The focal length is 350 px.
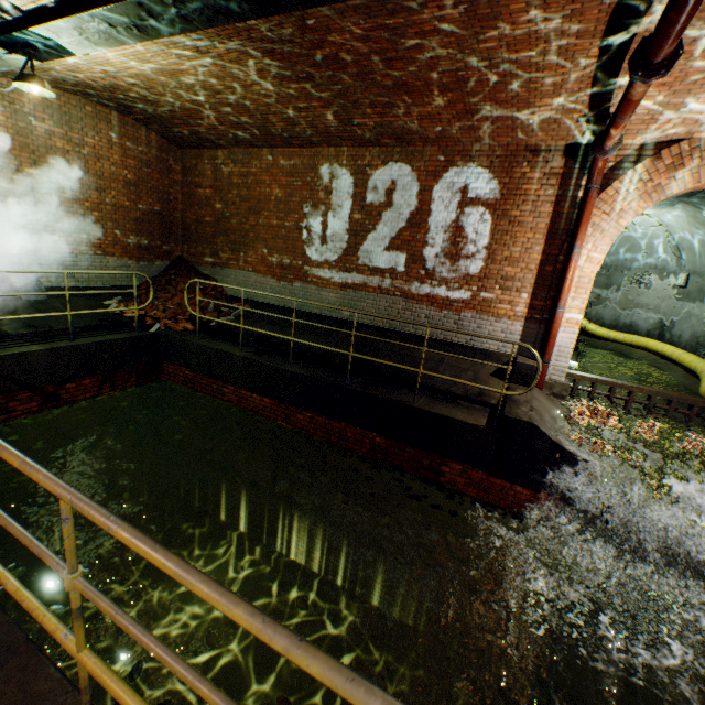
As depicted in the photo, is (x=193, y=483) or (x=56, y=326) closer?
(x=56, y=326)

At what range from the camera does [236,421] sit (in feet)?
25.1

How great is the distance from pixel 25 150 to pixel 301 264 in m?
5.85

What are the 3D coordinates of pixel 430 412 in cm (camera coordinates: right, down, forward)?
(123, 95, 556)

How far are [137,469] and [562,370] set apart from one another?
9.60 metres

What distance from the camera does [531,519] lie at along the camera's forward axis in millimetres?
5195

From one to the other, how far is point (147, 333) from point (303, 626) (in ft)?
22.3

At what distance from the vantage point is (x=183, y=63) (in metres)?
5.37

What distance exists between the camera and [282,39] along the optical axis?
4.33 meters

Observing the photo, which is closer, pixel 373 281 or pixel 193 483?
pixel 373 281

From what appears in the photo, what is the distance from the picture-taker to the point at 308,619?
6.84 metres

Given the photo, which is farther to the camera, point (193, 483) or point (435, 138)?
point (193, 483)

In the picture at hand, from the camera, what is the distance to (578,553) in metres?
5.02

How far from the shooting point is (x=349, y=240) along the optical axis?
26.6 ft

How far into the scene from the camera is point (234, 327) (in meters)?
8.74

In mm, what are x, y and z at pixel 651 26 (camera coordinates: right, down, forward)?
(3009, -3275, 3547)

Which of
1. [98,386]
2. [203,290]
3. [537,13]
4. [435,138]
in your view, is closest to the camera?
[537,13]

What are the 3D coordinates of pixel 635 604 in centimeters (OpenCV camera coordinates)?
(400, 357, 500)

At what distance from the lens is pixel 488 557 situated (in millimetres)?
5645

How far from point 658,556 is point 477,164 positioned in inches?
269

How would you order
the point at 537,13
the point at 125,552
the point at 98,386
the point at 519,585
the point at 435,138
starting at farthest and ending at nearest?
the point at 125,552 > the point at 98,386 > the point at 435,138 > the point at 519,585 > the point at 537,13

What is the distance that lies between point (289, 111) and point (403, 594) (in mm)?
9392

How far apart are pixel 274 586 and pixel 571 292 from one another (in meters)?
8.19
